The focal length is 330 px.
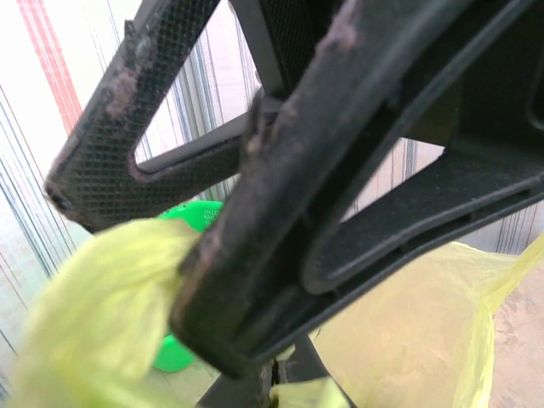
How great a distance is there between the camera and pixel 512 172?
6.9cm

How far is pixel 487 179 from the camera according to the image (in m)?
0.068

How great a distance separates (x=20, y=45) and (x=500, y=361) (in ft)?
2.551

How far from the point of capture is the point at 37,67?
0.481 metres

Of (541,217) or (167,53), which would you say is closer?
(167,53)

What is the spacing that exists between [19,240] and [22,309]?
4.02 inches

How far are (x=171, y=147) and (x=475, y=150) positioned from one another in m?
0.736

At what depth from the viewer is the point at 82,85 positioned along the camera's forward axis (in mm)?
546

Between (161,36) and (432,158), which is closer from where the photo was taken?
(161,36)

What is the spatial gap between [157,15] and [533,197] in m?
0.083

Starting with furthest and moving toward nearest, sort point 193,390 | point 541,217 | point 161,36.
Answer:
point 541,217 > point 193,390 > point 161,36

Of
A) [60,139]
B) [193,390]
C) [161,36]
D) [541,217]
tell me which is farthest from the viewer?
[541,217]

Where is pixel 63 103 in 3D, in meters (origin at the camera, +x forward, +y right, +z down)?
(0.520, -0.325, -0.156)

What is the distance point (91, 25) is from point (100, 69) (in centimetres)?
7.0

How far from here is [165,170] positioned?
0.225 feet

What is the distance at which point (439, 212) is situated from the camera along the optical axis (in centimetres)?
6.2

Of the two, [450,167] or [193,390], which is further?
[193,390]

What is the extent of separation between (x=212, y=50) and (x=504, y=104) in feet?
2.452

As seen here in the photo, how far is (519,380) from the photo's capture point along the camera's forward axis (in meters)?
0.403

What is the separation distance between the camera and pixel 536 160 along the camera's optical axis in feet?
0.233

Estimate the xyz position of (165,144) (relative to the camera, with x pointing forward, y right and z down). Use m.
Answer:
(0.733, -0.229, -0.126)

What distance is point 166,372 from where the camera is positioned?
0.474 metres

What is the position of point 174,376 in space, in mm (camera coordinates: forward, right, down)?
(470, -134, 249)
